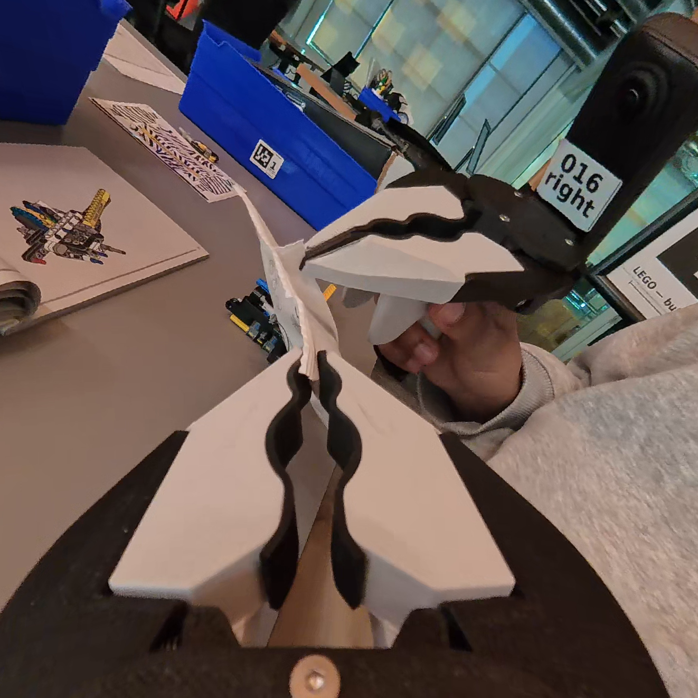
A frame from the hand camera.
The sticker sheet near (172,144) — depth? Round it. About 49 centimetres.
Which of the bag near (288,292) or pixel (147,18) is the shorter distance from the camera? The bag near (288,292).
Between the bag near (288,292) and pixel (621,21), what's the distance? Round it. About 613 centimetres.
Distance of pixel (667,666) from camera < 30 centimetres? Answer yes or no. Yes.
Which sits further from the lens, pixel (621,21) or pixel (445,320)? Pixel (621,21).
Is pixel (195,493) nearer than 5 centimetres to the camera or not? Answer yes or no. No.
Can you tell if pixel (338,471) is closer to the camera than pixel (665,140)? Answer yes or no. No.
